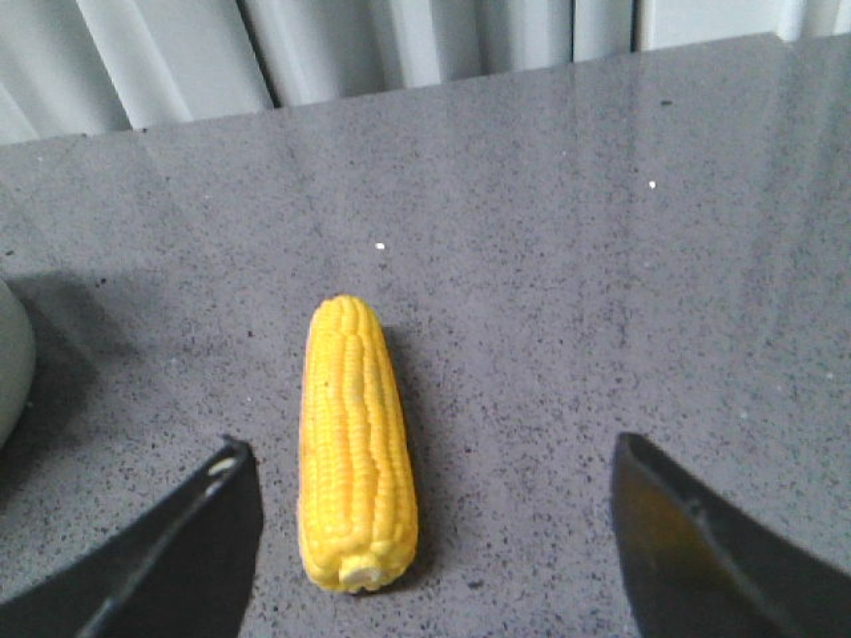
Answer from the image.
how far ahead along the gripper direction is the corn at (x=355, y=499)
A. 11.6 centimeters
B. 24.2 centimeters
A. 11.6 centimeters
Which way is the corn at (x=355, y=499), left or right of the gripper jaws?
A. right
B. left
B. left
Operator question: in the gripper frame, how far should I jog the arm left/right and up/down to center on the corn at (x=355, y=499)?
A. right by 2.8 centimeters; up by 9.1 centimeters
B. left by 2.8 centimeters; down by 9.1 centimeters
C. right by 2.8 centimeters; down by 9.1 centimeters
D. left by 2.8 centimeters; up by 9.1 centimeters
B. left by 2.8 centimeters; down by 9.1 centimeters
